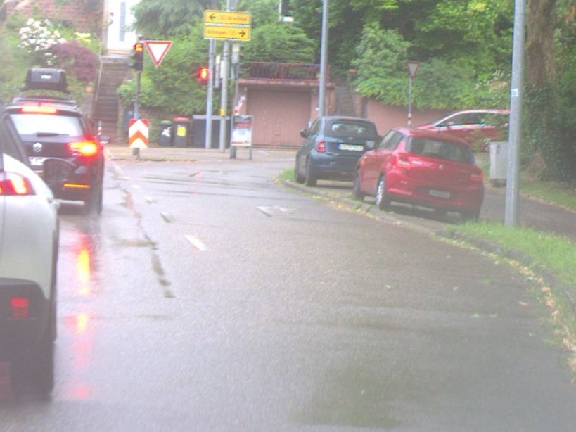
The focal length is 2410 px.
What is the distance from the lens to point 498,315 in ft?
61.1

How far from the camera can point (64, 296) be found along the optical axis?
11536mm

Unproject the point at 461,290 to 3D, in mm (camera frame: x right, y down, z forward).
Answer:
(1503, 644, 21072)

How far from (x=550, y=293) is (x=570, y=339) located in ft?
17.6

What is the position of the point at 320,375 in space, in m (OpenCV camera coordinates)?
(0.18, 0.90, 13.75)

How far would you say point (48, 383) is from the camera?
1149 cm

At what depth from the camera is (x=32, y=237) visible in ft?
37.6

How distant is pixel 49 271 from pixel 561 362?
466 cm

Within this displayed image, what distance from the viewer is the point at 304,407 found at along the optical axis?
1236cm

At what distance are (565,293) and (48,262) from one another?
415 inches

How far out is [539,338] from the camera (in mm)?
16759

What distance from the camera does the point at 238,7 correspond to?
7294cm

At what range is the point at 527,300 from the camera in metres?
20.6

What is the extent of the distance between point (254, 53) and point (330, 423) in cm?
6184

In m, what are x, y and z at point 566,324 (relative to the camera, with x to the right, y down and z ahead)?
(2.05, 0.79, 17.89)

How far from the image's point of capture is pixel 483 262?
2611cm
